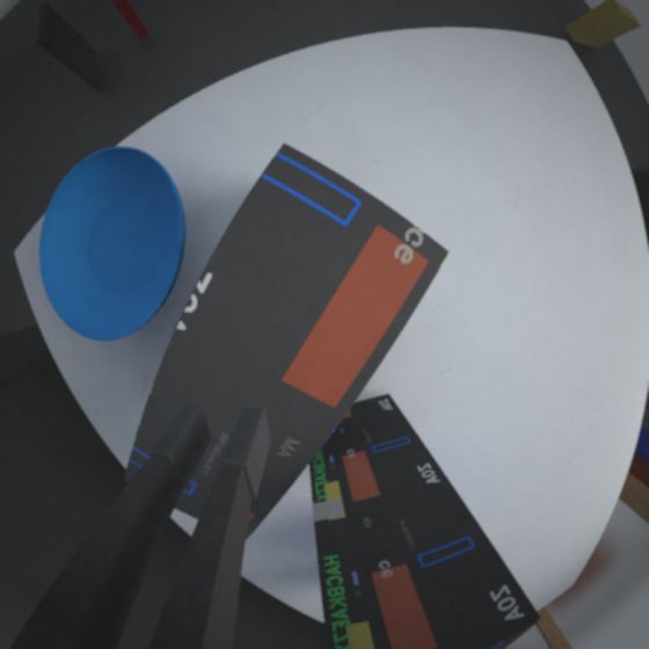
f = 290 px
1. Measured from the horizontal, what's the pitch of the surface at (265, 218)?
about 0°
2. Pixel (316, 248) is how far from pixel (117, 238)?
about 16 cm
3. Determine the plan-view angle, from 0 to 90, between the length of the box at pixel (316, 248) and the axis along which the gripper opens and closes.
about 57°
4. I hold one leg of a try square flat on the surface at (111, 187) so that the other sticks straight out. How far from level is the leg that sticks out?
about 59°
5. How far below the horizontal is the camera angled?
about 77°
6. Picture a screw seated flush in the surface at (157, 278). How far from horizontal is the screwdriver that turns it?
about 62°
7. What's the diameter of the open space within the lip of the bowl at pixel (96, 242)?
about 12 cm
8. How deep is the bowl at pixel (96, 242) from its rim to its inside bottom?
about 3 cm
